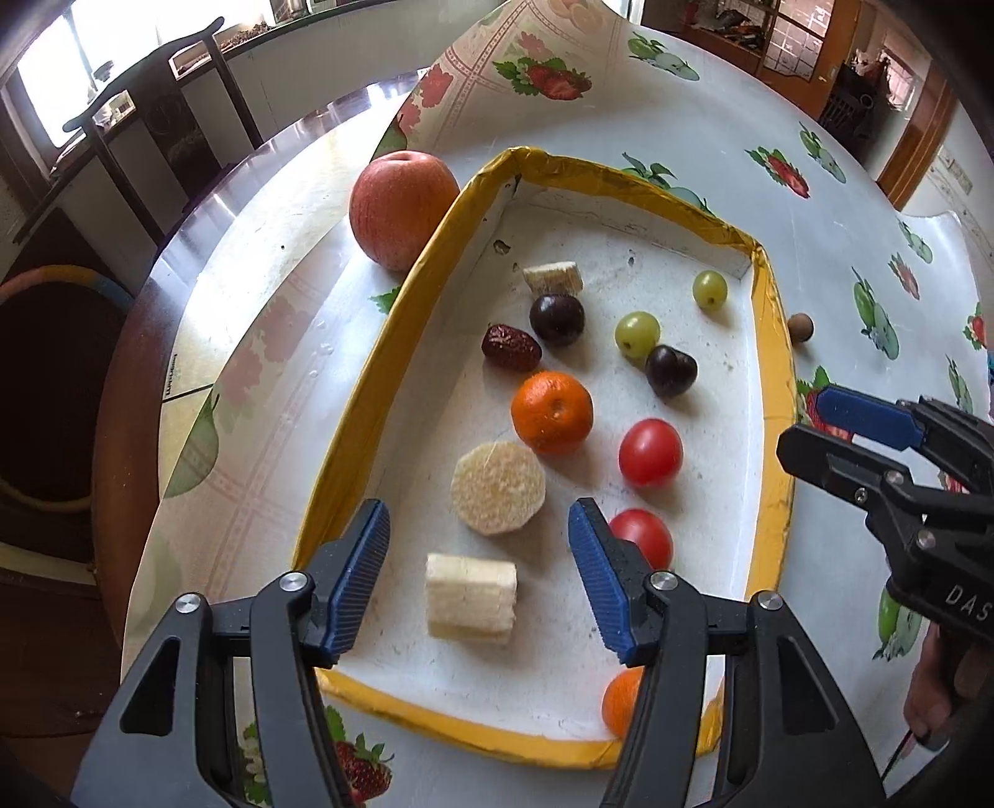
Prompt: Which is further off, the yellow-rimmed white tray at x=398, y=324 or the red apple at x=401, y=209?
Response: the red apple

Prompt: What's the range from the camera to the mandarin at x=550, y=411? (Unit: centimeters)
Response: 15.6cm

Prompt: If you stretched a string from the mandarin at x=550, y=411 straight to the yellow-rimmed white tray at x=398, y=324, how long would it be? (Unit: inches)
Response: 2.9in

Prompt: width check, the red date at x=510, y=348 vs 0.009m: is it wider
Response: yes

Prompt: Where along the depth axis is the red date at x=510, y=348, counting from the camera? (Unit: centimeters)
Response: 18.0cm

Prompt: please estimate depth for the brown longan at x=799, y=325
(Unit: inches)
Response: 7.5in

